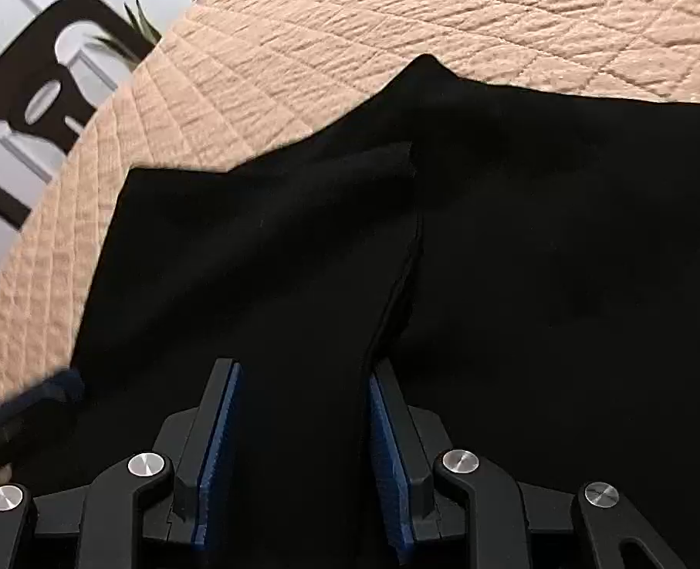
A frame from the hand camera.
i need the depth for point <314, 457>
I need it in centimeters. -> That's 12.2 centimeters.
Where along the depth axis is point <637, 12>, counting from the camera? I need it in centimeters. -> Estimated at 15.2 centimeters.
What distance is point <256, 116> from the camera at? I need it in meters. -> I'd estimate 0.266 meters.
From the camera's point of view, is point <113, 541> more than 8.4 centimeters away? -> no
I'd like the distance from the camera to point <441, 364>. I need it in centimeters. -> 11.9 centimeters from the camera.
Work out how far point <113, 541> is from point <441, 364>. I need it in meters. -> Straight line: 0.087 meters.
